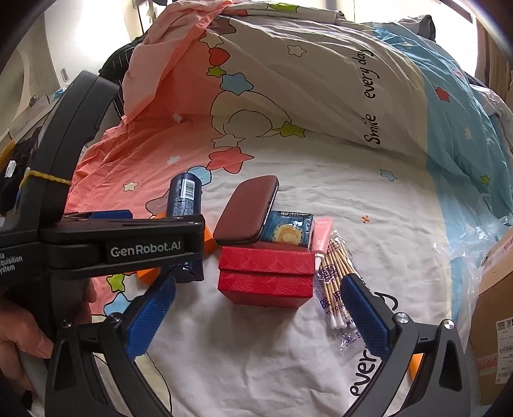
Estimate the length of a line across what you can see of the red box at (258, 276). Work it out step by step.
Real size ≈ 6.6 cm
Edges: (219, 274), (312, 281)
Size in pixels = √((312 − 219)² + (281 − 274)²) = 93 px
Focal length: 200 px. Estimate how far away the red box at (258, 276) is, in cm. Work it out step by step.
Distance = focal length × real size / size in pixels = 200 × 6.6 / 93 = 14.2 cm
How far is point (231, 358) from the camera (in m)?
0.150
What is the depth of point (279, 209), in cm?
25.5
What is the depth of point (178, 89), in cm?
35.7
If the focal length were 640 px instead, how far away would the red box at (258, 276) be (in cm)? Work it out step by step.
Distance = focal length × real size / size in pixels = 640 × 6.6 / 93 = 45.4 cm
